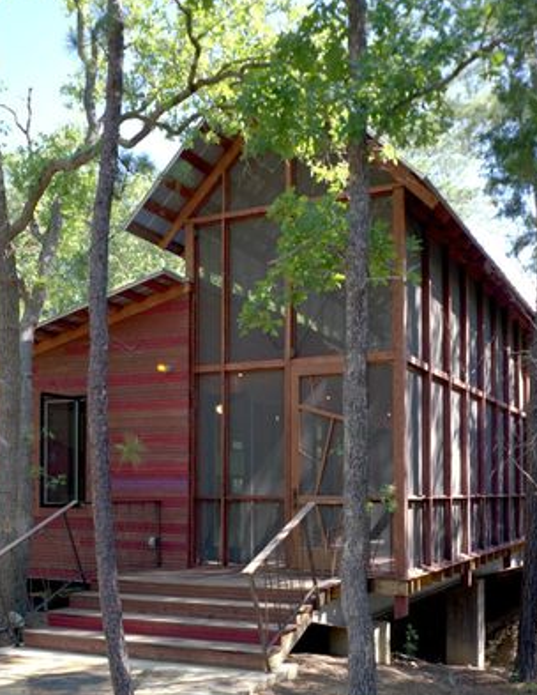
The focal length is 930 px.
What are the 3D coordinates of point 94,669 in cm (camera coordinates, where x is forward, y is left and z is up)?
(841, 156, -288)

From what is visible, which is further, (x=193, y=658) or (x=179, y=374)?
(x=179, y=374)

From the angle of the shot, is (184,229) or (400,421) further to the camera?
(184,229)

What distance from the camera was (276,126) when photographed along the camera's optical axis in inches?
262

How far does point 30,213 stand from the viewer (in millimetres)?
10943

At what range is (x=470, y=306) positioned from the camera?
43.0ft

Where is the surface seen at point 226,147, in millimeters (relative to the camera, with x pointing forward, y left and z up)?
(11513, 510, 2459)

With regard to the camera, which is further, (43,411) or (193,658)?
(43,411)

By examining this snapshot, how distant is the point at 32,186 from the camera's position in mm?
11084

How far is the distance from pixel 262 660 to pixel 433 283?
521 cm

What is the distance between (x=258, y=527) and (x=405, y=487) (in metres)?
2.24

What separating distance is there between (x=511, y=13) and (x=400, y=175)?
383 centimetres

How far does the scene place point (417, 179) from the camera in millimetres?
9369

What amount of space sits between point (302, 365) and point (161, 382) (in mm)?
2168

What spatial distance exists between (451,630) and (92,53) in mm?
9521

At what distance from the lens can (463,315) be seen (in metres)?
12.5

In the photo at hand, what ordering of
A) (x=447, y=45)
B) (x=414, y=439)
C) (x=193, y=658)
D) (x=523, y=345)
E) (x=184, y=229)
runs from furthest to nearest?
1. (x=523, y=345)
2. (x=184, y=229)
3. (x=414, y=439)
4. (x=193, y=658)
5. (x=447, y=45)

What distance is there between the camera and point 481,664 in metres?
13.0

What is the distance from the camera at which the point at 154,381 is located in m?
11.9

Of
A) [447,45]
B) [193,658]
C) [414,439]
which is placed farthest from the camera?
[414,439]

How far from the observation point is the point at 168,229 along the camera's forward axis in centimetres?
1216

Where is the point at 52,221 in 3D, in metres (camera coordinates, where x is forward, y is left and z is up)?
(13.44, 3.10, 1.80)

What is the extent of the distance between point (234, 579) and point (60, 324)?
4.58 m
